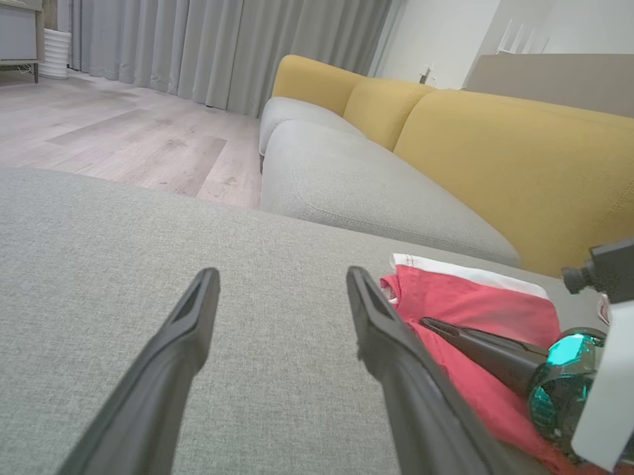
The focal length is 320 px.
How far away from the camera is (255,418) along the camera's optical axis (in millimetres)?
167

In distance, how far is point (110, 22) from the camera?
2.862 m

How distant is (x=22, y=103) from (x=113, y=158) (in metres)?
0.922

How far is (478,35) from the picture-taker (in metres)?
1.765

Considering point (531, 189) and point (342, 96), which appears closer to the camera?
point (531, 189)

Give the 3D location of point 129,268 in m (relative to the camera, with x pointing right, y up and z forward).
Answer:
(-0.145, -0.024, 0.235)

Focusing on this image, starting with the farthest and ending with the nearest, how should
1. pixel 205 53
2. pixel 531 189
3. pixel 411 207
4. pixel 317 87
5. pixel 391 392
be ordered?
1. pixel 205 53
2. pixel 317 87
3. pixel 531 189
4. pixel 411 207
5. pixel 391 392

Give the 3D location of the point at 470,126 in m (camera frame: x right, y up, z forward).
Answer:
(0.512, 0.373, 1.152)

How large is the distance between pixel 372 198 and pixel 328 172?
0.143 metres

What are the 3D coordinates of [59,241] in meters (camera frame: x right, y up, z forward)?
(-0.210, -0.002, 0.239)

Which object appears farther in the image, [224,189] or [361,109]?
[361,109]

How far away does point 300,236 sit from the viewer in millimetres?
383

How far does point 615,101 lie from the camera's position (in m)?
1.031

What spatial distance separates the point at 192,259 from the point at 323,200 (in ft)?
1.346

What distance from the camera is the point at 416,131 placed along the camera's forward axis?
1.509m

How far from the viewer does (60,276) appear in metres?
0.205

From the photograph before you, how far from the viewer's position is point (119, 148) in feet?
4.877

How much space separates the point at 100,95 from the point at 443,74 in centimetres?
240.5

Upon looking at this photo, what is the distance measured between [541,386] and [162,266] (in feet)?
0.894

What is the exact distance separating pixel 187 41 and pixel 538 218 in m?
3.410

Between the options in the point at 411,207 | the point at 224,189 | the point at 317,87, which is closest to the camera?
the point at 411,207

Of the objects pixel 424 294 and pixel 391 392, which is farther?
pixel 424 294

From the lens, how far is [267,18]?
3.087 metres
